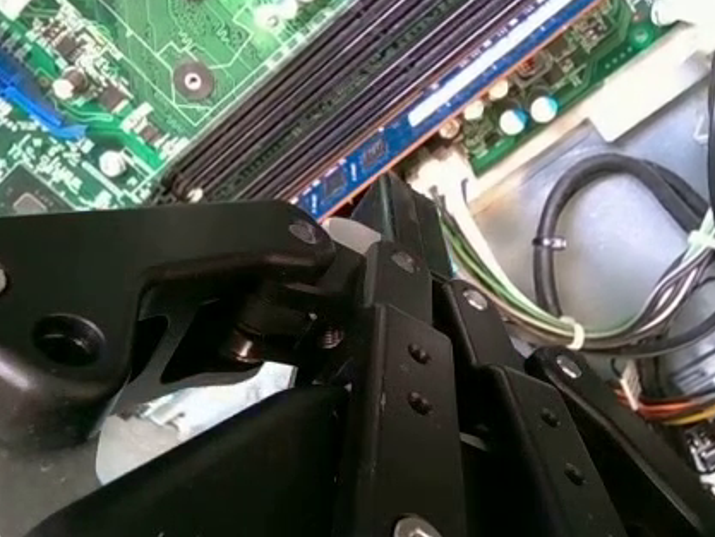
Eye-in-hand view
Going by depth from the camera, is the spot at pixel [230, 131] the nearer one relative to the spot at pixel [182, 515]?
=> no
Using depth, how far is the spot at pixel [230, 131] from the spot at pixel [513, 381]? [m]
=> 0.135
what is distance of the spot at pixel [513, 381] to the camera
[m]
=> 0.098
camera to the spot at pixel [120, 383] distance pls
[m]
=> 0.073
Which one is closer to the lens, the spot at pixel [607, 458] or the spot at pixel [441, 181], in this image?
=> spot at pixel [607, 458]
